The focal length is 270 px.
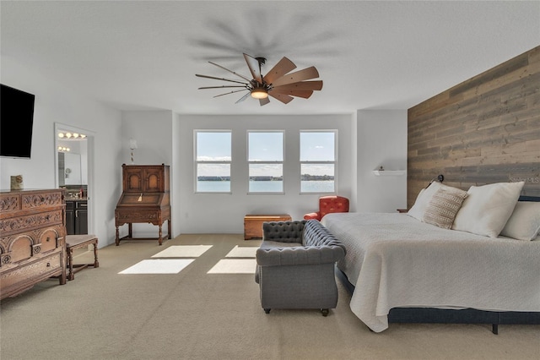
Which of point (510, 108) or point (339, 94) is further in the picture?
point (339, 94)

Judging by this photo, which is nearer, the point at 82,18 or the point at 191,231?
the point at 82,18

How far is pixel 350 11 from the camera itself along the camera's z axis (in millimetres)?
2248

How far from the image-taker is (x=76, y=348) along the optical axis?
2084mm

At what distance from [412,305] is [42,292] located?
12.8ft

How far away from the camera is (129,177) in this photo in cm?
538

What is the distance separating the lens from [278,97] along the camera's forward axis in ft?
11.1

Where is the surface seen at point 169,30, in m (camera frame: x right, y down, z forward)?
(-0.96, -1.42, 2.54)

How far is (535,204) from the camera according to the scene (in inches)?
98.1

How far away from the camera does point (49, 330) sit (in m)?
2.32

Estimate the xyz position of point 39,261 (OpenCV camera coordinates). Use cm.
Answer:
(-255, 90, 295)

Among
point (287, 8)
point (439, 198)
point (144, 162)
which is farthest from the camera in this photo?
point (144, 162)

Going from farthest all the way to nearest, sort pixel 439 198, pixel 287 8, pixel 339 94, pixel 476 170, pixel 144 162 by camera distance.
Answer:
pixel 144 162
pixel 339 94
pixel 476 170
pixel 439 198
pixel 287 8

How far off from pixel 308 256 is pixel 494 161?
9.73ft

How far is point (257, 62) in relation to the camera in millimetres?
3227

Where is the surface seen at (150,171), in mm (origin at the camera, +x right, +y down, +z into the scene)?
(-2412, -179, 5395)

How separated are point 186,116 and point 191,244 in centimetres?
287

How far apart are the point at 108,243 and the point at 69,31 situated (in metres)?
4.01

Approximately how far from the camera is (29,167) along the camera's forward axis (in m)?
3.45

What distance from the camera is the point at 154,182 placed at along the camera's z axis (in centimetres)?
539

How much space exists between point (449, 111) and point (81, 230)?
6.94m

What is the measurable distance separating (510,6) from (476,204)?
5.82 feet
